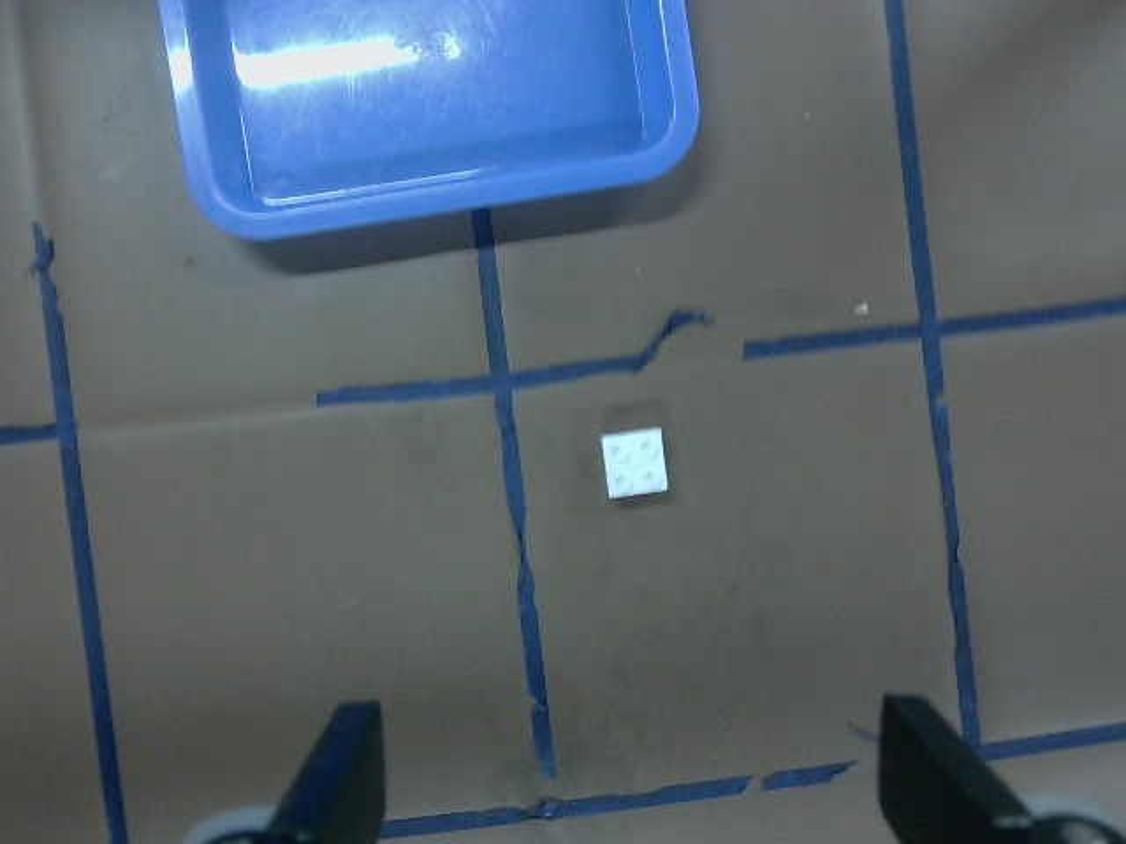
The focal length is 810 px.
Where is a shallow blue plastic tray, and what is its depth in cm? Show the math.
Position in the image: (329, 113)
Edge pixels: (180, 119), (697, 119)
Size in pixels = 697 - 180 = 517 px
True size ≈ 26.4 cm
Depth = focal length × true size / size in pixels = 810 × 26.4 / 517 = 41.4 cm
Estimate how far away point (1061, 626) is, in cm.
45.2
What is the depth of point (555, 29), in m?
0.45
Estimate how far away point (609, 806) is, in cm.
44.8
